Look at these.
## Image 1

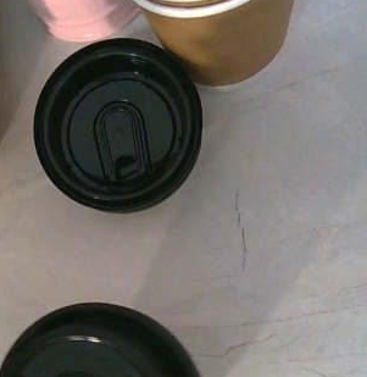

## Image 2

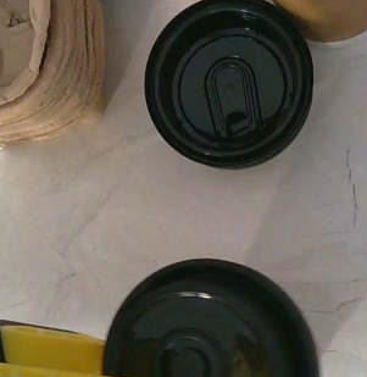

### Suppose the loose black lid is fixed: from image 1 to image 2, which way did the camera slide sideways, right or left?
left

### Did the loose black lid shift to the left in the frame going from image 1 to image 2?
no

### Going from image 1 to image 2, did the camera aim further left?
yes

